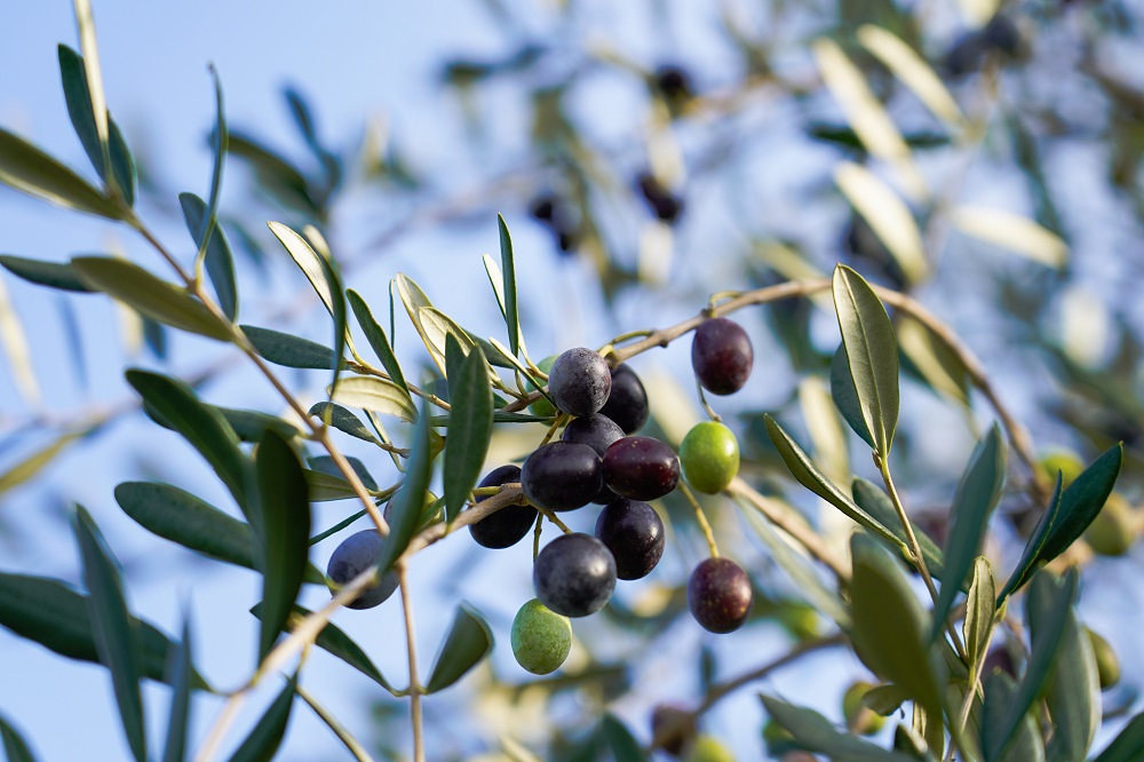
farther item, the shaded leaf at (x=280, y=532) vs the unripe green olive at (x=540, y=639) - The unripe green olive
the olive stem at (x=700, y=520) range from camera - 41 centimeters
true length of the olive stem at (x=700, y=520) - 2 centimeters
the green olive at (x=709, y=457)–the unripe green olive at (x=540, y=639) distance - 7 centimeters
estimated 3D distance, the shaded leaf at (x=280, y=532) to the olive stem at (x=700, y=520) - 14 centimeters
